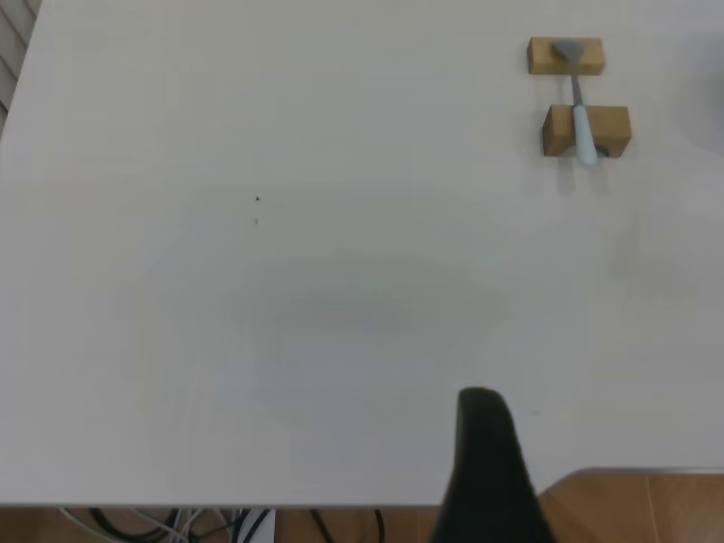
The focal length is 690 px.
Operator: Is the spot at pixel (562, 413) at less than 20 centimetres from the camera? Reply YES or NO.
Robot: NO
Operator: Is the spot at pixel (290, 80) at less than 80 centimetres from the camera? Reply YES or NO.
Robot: YES
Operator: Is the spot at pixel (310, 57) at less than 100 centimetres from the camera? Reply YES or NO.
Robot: YES
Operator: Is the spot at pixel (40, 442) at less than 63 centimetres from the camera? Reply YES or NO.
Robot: YES
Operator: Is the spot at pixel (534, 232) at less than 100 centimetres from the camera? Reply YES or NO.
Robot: YES
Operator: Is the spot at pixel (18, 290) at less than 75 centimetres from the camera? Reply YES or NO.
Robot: YES
